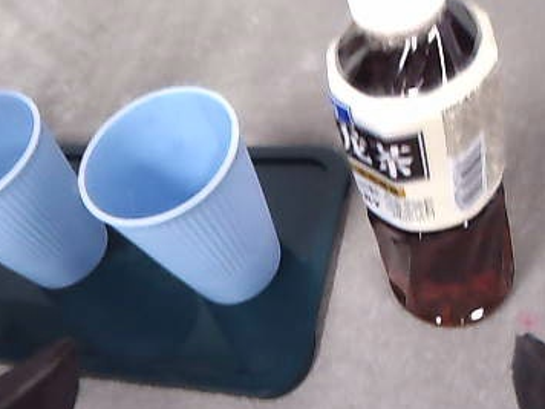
The camera sees the spot at pixel column 169, row 218 at a depth of 0.308m.
From where the picture was taken, the spot at pixel column 358, row 215 is about 0.409m away.
The distance from the camera to the spot at pixel column 192, row 137 is 0.373m.
Comparing the spot at pixel column 303, row 34 and the spot at pixel column 407, row 0, the more distant object is the spot at pixel column 303, row 34.
The spot at pixel column 6, row 74 lies at roughly 0.590m from the camera.
The estimated depth of the spot at pixel column 519, row 112 from the camera is 0.415m.
The segment joining the spot at pixel column 519, row 112 and the spot at pixel column 407, row 0 has a length of 0.232m.
The spot at pixel column 6, row 74 lies at a distance from the spot at pixel column 169, row 218 of about 0.353m.
